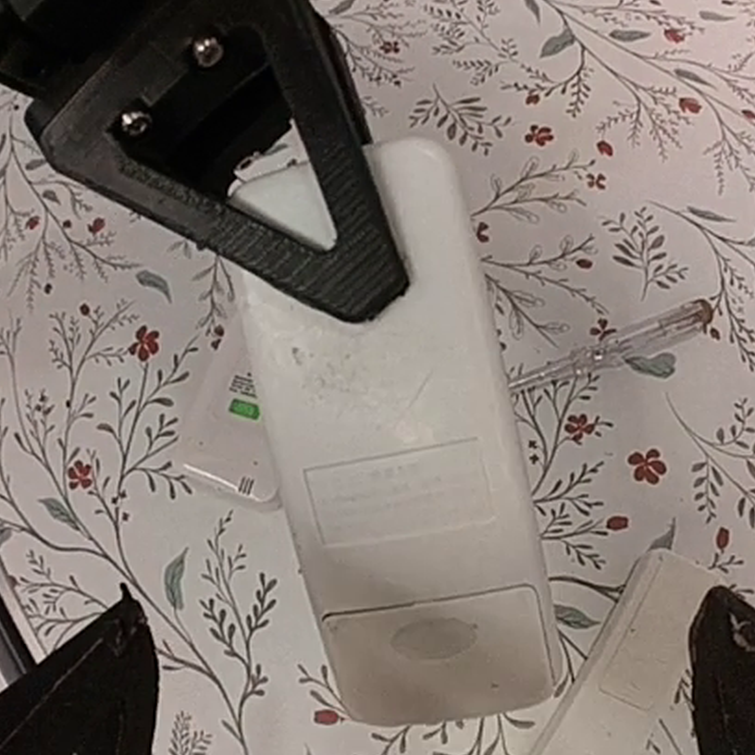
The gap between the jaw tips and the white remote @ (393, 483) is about 4 cm.
